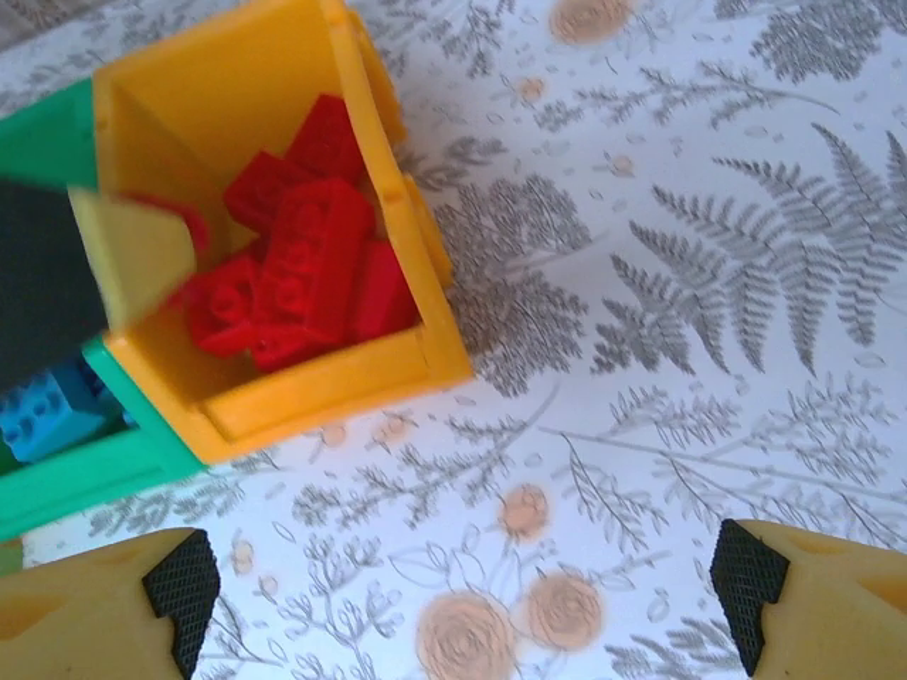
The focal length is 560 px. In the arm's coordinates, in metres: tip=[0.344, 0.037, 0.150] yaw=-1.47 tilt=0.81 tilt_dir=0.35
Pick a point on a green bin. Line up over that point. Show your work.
Green bin: pixel (85, 475)
Where the gripper would land: (552, 540)
Offset right in the image ≈ -0.191 m
Offset up in the image ≈ 0.029 m
Image right, in the arm's axes = (cos(yaw), sin(yaw)) = (cos(-1.47), sin(-1.47)) = (0.101, -0.995)
Image up, in the arm's axes = (-sin(yaw), cos(yaw)) = (0.995, 0.101)
Move = offset right × image right + offset up × image up = -0.191 × (0.101, -0.995) + 0.029 × (0.995, 0.101) = (0.010, 0.193) m
Goal = tip + move = (0.344, 0.037) + (0.010, 0.193) = (0.354, 0.230) m
Length of the move = √(0.010² + 0.193²) = 0.193 m
Lined up before moving (within 0.02 m)? 0.193 ≥ 0.02, so no
